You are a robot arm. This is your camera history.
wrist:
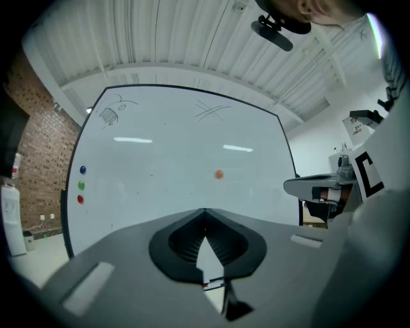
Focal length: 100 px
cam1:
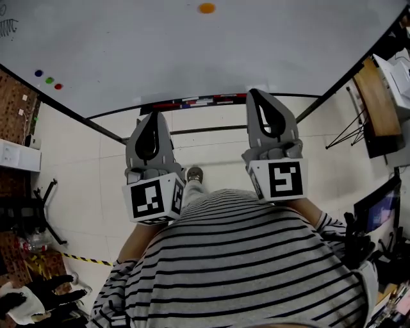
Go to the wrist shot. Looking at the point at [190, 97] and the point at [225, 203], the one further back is the point at [190, 97].
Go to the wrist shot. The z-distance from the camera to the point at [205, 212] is 10 cm.
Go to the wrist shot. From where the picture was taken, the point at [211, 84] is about 150 cm away.
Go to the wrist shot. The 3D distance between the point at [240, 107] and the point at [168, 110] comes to 41 cm.
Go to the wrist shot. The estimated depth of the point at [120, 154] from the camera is 28 cm.
